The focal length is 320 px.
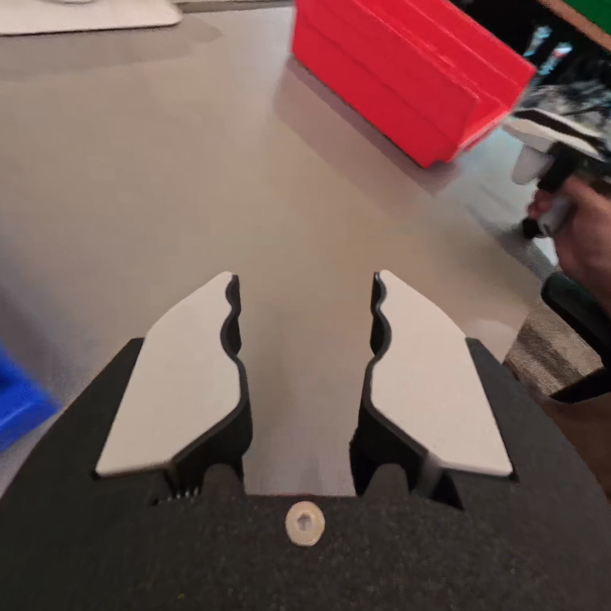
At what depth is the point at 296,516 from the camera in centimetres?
5.2

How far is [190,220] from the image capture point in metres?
0.282

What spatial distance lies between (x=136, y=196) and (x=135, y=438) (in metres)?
0.266

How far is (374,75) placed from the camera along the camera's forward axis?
0.395 meters

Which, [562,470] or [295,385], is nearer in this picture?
[562,470]

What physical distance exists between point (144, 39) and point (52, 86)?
14.0cm

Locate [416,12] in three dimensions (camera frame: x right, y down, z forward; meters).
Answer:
(0.171, -0.449, 0.486)

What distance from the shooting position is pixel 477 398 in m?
0.073

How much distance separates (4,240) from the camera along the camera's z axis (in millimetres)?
229

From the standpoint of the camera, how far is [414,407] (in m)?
0.071

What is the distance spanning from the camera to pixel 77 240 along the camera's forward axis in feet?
0.802

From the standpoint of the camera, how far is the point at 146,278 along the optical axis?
0.247m

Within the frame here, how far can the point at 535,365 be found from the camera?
1.260 metres

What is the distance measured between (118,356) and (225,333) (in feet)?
0.090

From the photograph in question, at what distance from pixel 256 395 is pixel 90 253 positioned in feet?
0.531

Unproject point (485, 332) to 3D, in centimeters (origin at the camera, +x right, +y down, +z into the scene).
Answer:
(18.3, 2.7, 32.8)

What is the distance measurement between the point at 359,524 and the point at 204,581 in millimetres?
23

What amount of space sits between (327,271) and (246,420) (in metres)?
0.237

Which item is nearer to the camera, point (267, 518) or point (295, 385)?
point (267, 518)

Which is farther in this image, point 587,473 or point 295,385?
point 295,385

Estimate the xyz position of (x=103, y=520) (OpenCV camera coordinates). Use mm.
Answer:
(-33, 35, 54)
